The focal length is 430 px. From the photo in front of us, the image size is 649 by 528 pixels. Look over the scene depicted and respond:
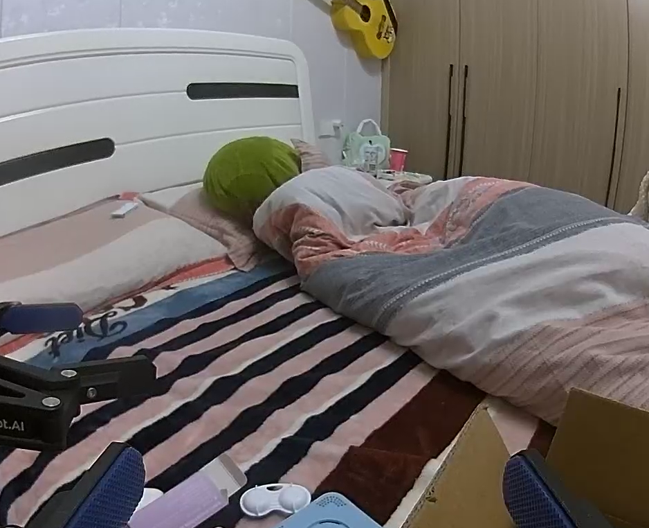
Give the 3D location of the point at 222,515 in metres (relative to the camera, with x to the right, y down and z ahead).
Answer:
(-0.091, 0.217, 0.319)

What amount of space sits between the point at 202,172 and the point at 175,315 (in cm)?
73.9

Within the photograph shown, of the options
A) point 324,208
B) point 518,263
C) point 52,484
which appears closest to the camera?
point 52,484

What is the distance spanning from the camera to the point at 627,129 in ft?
4.928

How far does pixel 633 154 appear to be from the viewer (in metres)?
1.516

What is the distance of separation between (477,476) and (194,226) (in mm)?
827

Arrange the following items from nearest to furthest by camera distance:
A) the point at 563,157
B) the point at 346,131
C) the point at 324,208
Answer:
the point at 324,208 < the point at 563,157 < the point at 346,131

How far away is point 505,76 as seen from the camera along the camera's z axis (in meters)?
1.807

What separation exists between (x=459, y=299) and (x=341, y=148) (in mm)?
1659

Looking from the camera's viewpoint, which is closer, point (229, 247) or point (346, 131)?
point (229, 247)

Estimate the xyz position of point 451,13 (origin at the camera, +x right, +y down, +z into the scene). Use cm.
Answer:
(64.1, -131.1, 185.8)

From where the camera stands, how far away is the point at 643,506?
17.0cm

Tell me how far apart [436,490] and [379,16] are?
2.240 metres

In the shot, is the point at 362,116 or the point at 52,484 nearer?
the point at 52,484

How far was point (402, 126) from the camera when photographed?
88.26 inches

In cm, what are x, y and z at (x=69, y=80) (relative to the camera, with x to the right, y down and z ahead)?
(-64.7, -50.4, 89.2)

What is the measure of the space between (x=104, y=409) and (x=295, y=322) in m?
0.320

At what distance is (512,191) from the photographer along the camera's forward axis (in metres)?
0.698

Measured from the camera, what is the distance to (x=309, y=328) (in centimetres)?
64.5

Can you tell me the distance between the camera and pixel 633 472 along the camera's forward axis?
178 millimetres

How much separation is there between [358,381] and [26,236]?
0.784 m

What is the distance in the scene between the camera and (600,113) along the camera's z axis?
5.143ft
